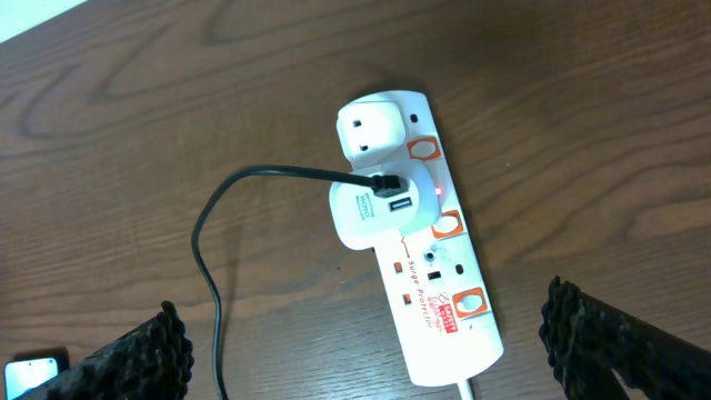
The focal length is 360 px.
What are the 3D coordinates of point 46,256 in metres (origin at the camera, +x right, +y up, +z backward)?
(-0.316, -0.059, -0.368)

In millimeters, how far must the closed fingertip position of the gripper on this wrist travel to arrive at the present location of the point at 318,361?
222

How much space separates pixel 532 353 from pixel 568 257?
19.8 cm

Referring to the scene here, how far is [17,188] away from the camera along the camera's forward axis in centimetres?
38.4

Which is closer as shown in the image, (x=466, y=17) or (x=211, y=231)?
(x=466, y=17)

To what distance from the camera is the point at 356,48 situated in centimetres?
30.3

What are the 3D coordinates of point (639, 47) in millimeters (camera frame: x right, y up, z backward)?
(204, 108, -254)

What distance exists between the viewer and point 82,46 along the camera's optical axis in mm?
376

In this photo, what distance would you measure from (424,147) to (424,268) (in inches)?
3.36

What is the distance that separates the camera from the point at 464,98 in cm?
28.0

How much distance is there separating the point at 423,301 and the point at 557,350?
173 mm

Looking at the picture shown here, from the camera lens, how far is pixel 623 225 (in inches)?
9.78

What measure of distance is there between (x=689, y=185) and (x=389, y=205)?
0.205 metres

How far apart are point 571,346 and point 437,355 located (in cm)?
18.6

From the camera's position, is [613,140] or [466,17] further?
[466,17]

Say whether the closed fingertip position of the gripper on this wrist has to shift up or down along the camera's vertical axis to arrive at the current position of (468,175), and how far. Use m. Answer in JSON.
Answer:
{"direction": "up", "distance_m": 0.053}

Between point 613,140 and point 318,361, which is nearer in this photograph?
point 613,140

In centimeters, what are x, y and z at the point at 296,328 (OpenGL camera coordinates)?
(-4.7, -10.8, -29.8)

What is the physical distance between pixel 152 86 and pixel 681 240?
17.83 inches

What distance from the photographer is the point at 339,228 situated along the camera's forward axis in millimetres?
237

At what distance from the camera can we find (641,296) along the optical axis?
0.242 m

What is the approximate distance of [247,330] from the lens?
30.9 cm

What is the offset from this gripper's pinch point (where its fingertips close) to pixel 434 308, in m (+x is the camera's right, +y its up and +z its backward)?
(0.057, -0.040, -0.152)

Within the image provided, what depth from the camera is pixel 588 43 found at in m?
0.262

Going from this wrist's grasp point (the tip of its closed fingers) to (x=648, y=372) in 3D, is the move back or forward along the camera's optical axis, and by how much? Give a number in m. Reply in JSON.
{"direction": "back", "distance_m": 0.034}
